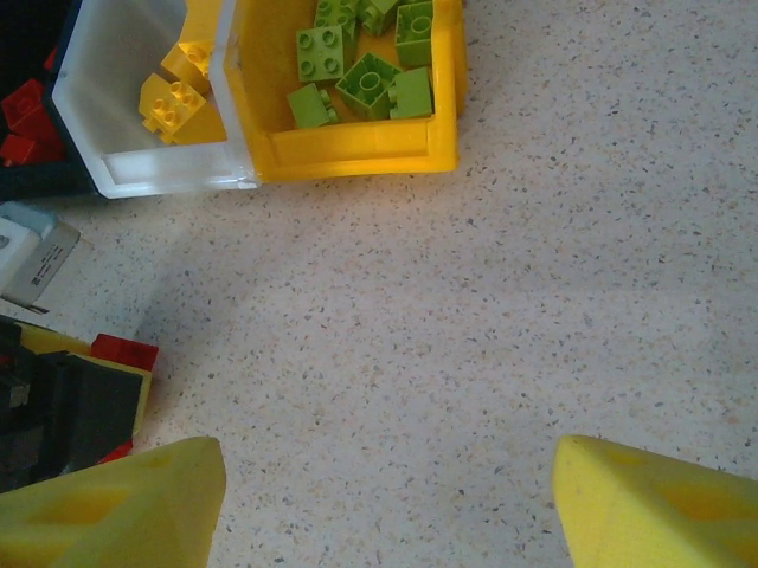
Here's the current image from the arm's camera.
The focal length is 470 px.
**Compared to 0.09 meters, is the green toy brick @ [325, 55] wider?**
Nope.

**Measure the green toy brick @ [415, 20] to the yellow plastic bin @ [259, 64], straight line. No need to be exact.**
They're about 0.10 meters apart.

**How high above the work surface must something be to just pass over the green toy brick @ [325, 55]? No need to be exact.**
It reaches 0.04 meters.

